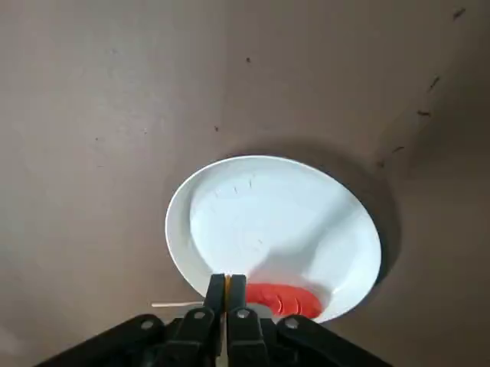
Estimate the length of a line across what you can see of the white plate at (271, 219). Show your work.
Physical span: about 17.9 cm
Edges: (168, 209), (381, 258)
Span in pixels = sqrt((381 - 168)^2 + (258 - 209)^2) = 219 px
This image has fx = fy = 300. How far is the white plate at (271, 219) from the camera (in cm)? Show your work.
Distance from the camera = focal length * physical span / span in pixels = 300 * 17.9 / 219 = 24.5 cm
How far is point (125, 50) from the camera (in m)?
0.218
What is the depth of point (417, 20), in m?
0.168
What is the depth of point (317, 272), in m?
0.270
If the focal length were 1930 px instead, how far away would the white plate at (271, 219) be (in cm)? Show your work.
Distance from the camera = focal length * physical span / span in pixels = 1930 * 17.9 / 219 = 157.7 cm
